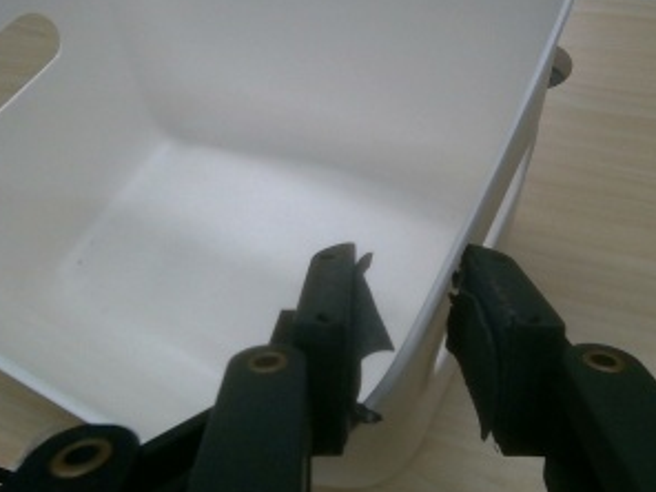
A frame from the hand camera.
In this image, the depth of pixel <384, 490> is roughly 21 centimeters.
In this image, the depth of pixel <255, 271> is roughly 27 centimeters.
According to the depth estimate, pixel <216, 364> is 25 centimeters from the camera.
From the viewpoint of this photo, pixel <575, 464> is 6 centimeters away.
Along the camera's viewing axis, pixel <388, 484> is 21 centimeters out.
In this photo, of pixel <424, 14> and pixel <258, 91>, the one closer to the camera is pixel <424, 14>.
